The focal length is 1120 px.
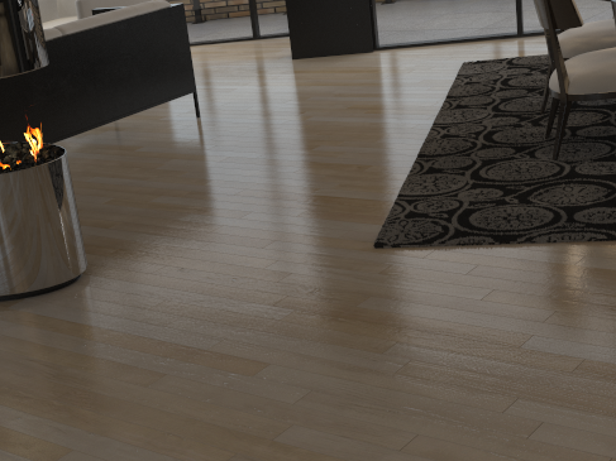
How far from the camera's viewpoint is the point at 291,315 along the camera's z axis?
3953 mm

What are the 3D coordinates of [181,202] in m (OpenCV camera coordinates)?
(-0.62, -0.14, 5.49)

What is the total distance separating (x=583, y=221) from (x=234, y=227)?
58.2 inches

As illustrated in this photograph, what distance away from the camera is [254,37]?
10359 mm

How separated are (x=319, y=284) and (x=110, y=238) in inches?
50.8

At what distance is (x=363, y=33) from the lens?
886 cm

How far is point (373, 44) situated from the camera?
893 centimetres

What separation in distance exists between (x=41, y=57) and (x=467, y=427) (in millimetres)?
2237

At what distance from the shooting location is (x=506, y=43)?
8503 millimetres

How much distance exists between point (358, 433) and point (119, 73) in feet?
13.6

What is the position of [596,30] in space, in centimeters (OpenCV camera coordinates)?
(148, -103, 602)

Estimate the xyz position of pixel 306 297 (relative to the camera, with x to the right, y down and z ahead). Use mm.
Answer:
(-7, 246, 4098)

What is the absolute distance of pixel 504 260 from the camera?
4.24 metres

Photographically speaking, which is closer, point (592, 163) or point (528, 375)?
point (528, 375)

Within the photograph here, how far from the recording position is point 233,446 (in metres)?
3.09

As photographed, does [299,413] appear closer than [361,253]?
Yes

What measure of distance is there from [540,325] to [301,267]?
1086 millimetres

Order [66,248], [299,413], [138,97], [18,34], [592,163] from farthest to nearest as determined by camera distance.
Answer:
[138,97], [592,163], [66,248], [18,34], [299,413]

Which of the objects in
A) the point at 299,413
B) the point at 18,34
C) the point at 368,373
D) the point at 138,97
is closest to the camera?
the point at 299,413

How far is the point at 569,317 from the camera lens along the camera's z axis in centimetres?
369

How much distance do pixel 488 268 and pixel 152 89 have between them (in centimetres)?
341

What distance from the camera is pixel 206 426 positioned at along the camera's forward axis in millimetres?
3216

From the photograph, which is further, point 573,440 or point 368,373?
point 368,373
